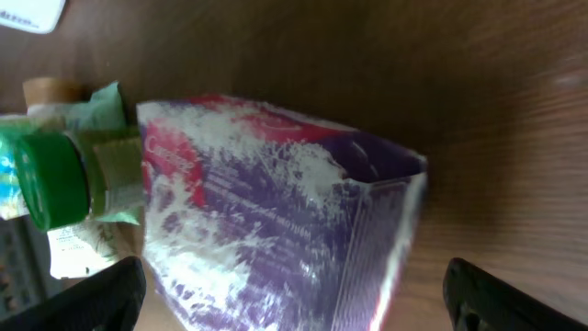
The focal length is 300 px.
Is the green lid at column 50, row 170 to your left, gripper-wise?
Yep.
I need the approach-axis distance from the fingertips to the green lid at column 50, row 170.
About 0.092 m along the axis.
